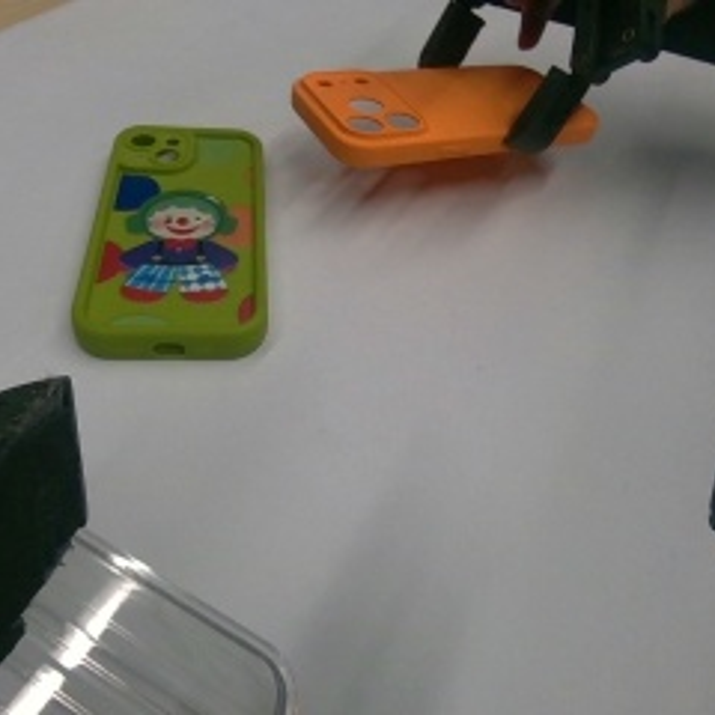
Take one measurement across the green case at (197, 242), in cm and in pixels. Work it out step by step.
True span ≈ 7.3 cm
Endpoints: (90, 242), (263, 242)
Span in pixels = 263 - 90 = 173 px
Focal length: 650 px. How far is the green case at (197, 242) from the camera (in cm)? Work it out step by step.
Depth = focal length * true span / span in pixels = 650 * 7.3 / 173 = 27.4 cm
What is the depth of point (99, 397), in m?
0.236
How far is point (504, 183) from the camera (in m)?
0.362
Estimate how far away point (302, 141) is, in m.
0.366
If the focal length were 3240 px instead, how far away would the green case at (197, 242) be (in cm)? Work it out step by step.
Depth = focal length * true span / span in pixels = 3240 * 7.3 / 173 = 136.7 cm
